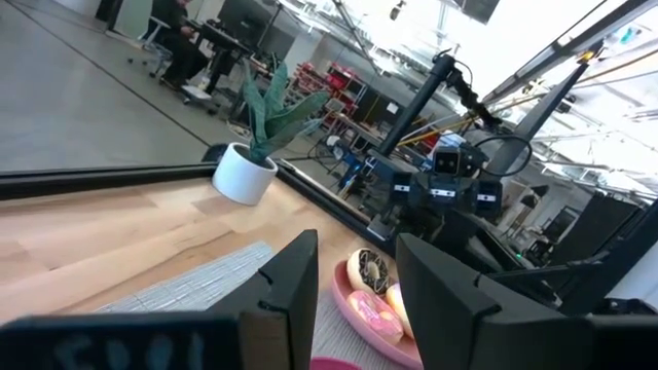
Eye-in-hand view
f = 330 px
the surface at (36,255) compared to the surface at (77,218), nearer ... the surface at (36,255)
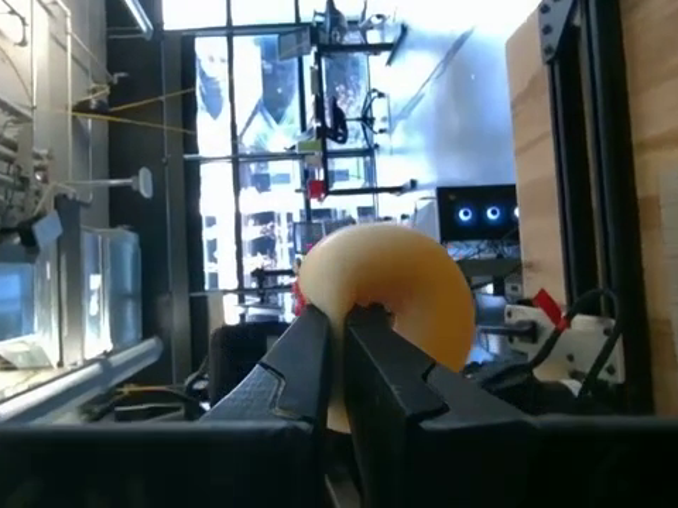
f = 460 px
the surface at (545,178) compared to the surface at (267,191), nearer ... the surface at (545,178)
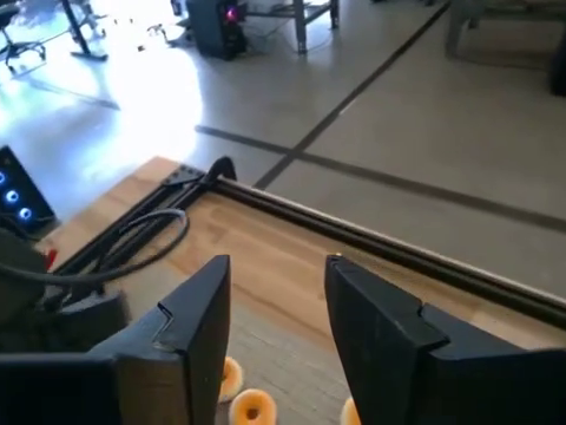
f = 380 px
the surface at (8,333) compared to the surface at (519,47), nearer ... the surface at (8,333)
